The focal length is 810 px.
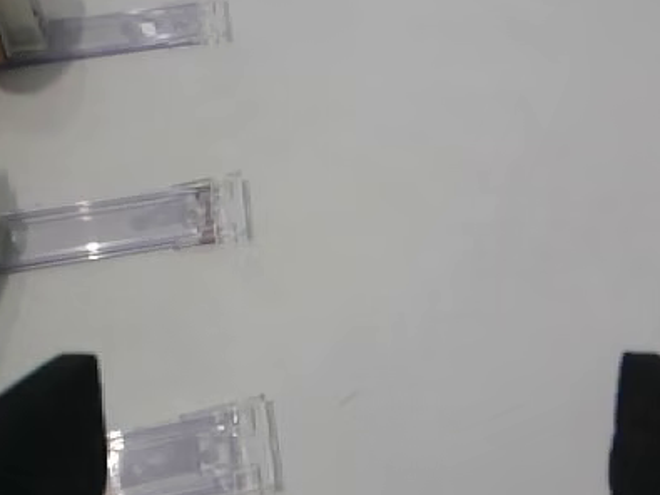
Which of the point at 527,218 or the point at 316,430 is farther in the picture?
the point at 527,218

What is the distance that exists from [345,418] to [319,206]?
10.8cm

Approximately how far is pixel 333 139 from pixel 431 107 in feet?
0.182

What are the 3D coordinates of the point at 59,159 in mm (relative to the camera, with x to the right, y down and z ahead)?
(-132, -43, 405)

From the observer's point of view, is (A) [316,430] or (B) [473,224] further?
(B) [473,224]

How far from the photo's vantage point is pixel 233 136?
0.413 metres

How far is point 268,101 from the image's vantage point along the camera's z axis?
0.429 metres

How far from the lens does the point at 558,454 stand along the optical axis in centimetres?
30.9

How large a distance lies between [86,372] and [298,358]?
223mm

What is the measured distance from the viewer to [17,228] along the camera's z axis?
1.238ft

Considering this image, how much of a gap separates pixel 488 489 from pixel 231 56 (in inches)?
10.61

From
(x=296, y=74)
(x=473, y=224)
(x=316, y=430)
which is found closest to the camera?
(x=316, y=430)

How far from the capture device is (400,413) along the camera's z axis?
0.319m

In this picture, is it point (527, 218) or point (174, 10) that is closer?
point (527, 218)

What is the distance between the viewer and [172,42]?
45.7cm

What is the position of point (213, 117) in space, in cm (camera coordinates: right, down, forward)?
(-6.0, -6.7, 42.1)

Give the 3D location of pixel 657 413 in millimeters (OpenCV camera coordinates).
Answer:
(42, 22, 105)

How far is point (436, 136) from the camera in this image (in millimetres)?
410

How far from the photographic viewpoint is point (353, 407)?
32.1 centimetres

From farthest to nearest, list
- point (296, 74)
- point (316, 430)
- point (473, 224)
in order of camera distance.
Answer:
point (296, 74)
point (473, 224)
point (316, 430)

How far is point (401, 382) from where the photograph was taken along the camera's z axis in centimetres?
32.7

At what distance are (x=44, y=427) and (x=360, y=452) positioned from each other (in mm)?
222

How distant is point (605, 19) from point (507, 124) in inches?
4.16
